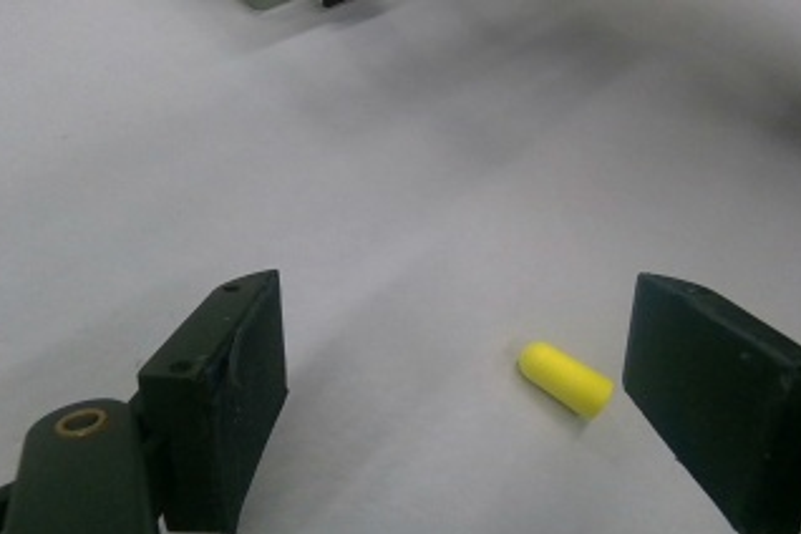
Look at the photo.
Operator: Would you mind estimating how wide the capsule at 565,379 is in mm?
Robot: 12 millimetres
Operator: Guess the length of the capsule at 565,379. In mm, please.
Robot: 26 millimetres
